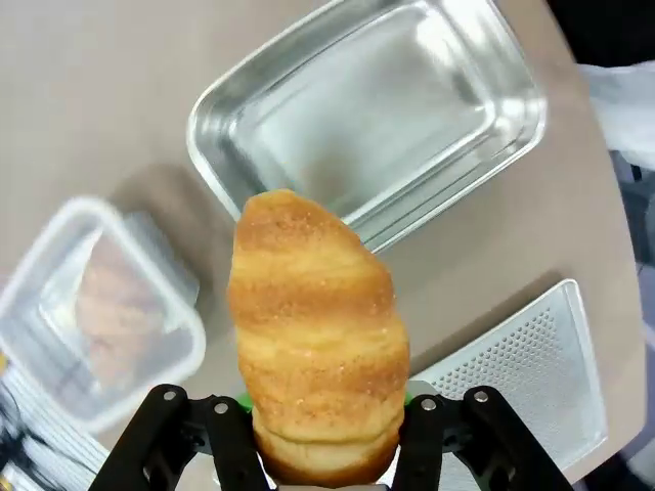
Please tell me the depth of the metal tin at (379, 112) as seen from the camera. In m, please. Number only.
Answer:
0.23
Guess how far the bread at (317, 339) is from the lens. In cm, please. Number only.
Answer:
9
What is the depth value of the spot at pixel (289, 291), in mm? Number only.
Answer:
88
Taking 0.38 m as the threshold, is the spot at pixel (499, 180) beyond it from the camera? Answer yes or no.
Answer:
No
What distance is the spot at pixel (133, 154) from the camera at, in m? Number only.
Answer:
0.24
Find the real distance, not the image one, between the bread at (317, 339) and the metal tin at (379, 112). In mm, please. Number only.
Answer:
187
